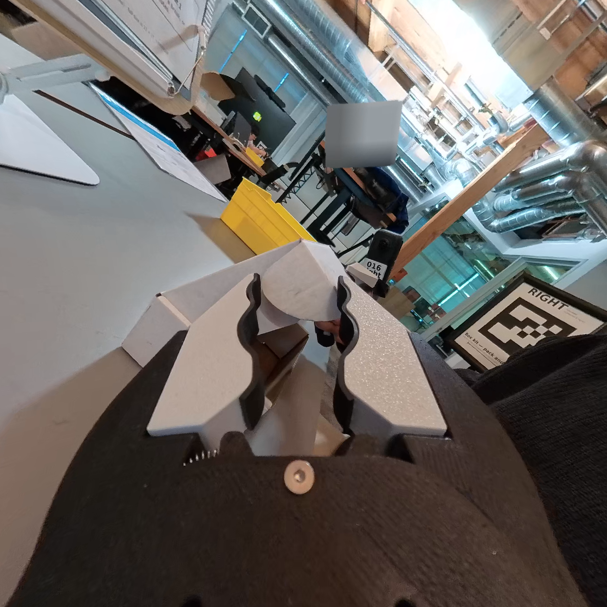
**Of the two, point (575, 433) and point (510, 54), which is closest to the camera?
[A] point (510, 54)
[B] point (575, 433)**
[B] point (575, 433)

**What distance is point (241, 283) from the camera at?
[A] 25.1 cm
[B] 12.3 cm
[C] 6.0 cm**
[B] 12.3 cm

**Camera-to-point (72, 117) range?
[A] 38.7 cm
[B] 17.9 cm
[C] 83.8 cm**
[A] 38.7 cm

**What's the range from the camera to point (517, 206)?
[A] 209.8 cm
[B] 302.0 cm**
[B] 302.0 cm

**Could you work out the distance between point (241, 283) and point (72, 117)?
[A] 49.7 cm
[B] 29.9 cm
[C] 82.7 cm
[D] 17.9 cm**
[A] 49.7 cm

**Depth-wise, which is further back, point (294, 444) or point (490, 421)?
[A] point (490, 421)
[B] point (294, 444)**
[B] point (294, 444)

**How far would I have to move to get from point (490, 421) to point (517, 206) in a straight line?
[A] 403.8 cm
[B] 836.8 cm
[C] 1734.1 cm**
[A] 403.8 cm

